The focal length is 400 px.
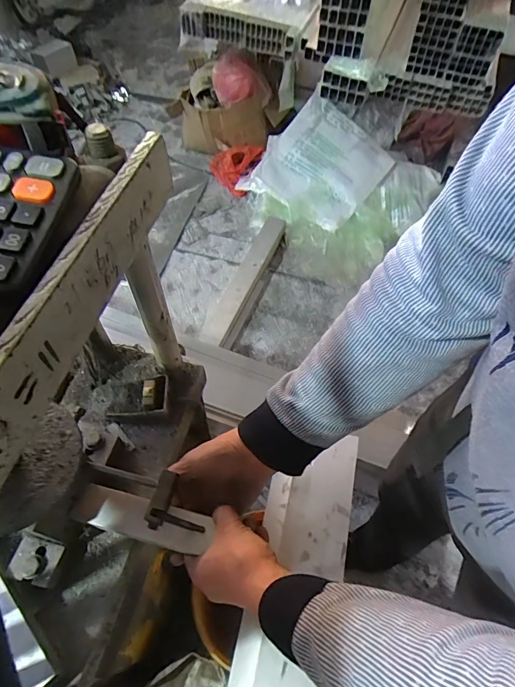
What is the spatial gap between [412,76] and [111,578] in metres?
1.58

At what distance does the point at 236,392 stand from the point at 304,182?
3.728ft

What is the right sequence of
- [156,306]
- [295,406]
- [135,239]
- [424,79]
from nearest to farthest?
[135,239] < [295,406] < [156,306] < [424,79]

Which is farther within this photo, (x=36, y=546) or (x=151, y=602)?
(x=151, y=602)

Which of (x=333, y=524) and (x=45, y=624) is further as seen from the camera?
(x=333, y=524)

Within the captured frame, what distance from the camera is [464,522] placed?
13.44 inches

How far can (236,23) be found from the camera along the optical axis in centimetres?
157.0

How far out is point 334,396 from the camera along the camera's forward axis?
38.4 cm

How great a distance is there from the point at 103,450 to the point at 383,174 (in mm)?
1775

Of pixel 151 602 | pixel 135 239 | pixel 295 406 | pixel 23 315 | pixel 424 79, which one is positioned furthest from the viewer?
pixel 424 79

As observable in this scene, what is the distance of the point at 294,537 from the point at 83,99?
2235mm

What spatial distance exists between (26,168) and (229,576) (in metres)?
0.35

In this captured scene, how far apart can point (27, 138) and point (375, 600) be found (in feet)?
1.35

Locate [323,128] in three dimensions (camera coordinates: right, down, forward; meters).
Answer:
(0.286, -0.907, 1.862)

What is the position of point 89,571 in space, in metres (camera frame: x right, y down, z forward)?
(-0.188, 0.256, 0.427)

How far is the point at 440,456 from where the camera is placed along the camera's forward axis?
40.1cm

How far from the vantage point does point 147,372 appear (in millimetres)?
575

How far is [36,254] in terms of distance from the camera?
250 mm

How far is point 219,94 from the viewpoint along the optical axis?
188.7 centimetres

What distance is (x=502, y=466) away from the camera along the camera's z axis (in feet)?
0.84

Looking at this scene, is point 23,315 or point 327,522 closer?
point 23,315

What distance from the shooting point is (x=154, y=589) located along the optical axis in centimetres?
67.4

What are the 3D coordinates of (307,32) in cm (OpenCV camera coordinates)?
(17.2, -104.5, 151.4)
